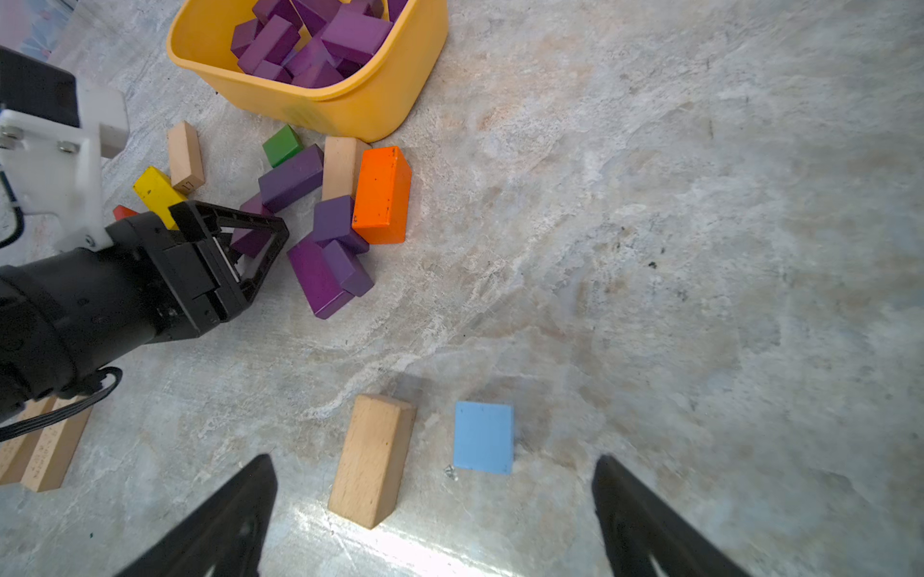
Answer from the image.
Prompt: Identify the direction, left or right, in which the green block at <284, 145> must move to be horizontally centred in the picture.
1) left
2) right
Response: 2

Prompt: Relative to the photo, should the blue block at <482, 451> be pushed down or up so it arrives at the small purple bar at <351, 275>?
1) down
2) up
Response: 2

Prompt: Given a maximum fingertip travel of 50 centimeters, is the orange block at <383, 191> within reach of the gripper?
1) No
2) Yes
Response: 2

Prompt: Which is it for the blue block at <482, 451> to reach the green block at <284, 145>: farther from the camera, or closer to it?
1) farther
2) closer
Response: 1

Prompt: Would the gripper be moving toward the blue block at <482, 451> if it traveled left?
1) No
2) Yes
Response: 1

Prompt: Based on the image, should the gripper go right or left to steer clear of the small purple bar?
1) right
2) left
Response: 1

